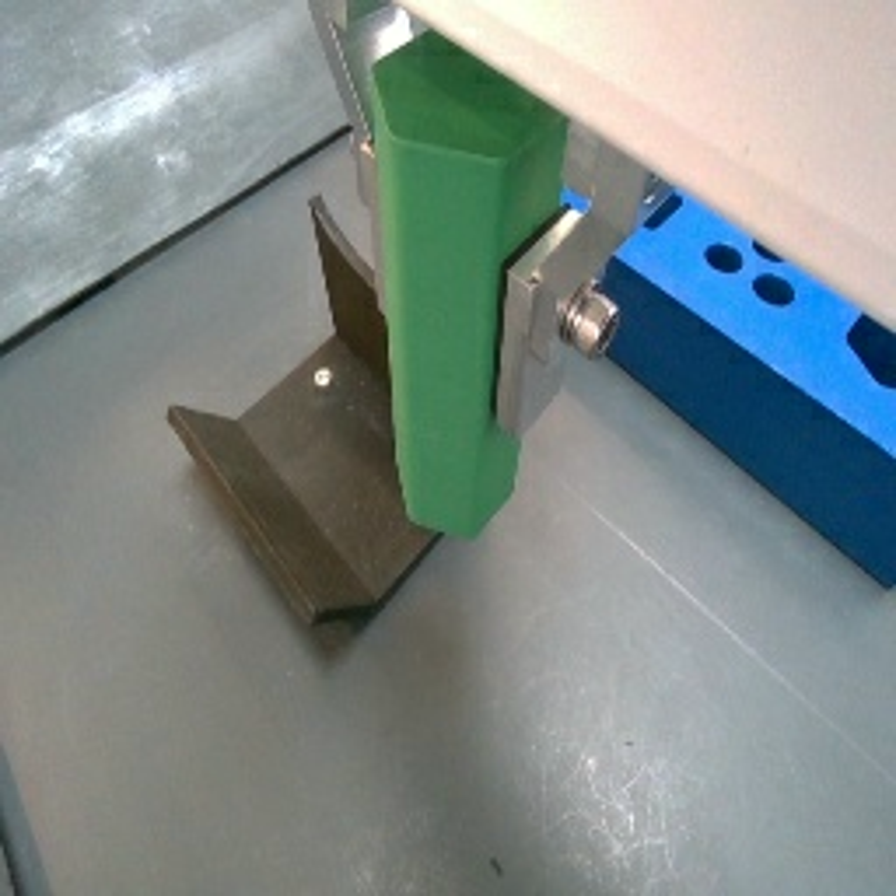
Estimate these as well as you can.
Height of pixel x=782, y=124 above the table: 19.2 cm.
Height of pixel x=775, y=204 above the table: 18.7 cm.
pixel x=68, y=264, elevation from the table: 1.7 cm.
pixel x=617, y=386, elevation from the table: 0.0 cm.
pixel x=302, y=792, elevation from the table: 0.0 cm.
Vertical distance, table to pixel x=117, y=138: 4.6 cm.
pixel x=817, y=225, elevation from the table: 18.6 cm.
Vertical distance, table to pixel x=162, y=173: 2.7 cm.
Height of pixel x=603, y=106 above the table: 18.8 cm.
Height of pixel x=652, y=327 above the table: 3.0 cm.
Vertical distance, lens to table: 22.4 cm.
